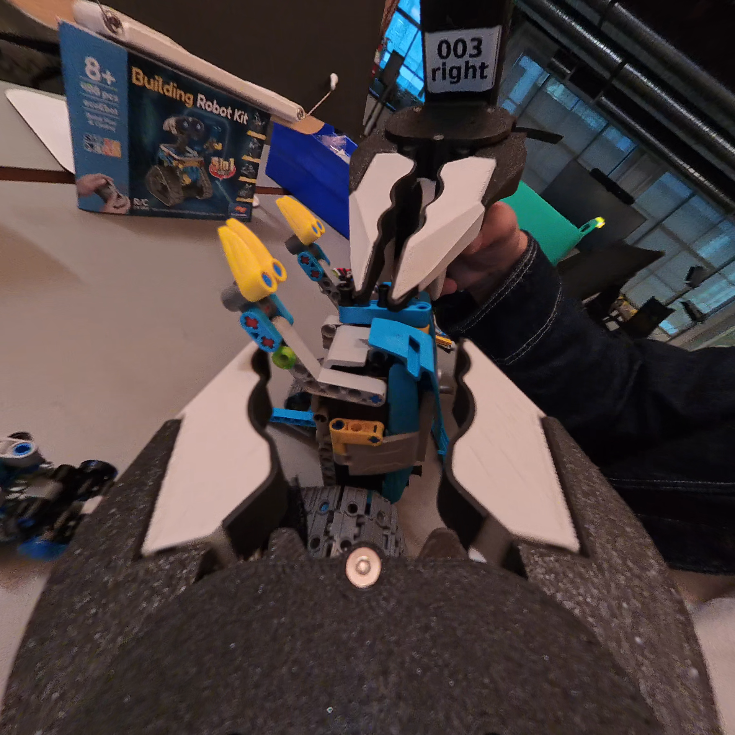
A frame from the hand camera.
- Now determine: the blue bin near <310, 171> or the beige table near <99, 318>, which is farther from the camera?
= blue bin
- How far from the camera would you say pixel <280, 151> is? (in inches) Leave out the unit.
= 20.7
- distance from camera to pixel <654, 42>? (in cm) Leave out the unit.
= 339.8
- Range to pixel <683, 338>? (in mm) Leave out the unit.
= 4812
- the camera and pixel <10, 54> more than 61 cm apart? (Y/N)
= Y
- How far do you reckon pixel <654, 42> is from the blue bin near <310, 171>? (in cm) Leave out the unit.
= 541.9
